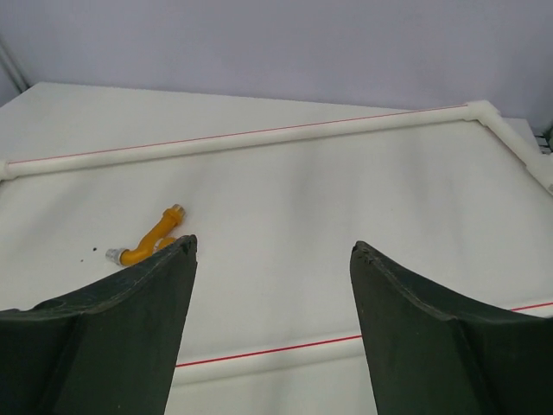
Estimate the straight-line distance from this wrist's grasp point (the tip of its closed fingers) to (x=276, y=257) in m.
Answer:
0.29

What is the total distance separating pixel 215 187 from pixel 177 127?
0.19 m

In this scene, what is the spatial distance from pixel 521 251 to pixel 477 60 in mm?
347

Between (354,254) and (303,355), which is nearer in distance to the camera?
(354,254)

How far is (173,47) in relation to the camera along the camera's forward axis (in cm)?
69.8

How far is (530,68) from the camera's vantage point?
56.8 cm

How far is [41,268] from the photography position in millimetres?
438

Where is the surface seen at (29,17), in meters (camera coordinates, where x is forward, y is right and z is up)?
(0.726, -0.537, 0.410)

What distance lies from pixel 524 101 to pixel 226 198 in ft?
1.84

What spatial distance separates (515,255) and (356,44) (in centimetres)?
43.1

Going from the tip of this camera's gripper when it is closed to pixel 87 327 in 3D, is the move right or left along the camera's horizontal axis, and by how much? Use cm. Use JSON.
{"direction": "left", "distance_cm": 3.5}

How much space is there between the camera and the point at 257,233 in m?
0.46

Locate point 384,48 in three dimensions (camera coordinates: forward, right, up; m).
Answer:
(0.603, 0.191, 0.284)

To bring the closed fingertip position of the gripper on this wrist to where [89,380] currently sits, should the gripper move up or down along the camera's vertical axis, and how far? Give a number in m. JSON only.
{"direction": "down", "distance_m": 0.018}

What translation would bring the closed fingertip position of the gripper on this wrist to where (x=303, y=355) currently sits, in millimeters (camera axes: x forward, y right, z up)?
(201, 30, -136)

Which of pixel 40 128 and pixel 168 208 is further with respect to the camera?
pixel 40 128

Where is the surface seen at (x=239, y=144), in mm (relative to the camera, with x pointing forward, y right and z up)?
(582, -65, 107)

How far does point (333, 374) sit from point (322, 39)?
0.55 meters

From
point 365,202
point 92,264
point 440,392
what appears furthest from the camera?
point 365,202

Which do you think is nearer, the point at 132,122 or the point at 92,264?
the point at 92,264

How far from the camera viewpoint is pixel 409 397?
8.5 cm

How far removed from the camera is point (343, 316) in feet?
1.24

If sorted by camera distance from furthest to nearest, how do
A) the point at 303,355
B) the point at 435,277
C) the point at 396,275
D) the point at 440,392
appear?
the point at 435,277 > the point at 303,355 > the point at 396,275 > the point at 440,392

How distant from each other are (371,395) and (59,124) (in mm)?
723

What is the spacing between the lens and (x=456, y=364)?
0.06 meters

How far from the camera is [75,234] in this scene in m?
0.47

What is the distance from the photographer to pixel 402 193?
1.643 ft
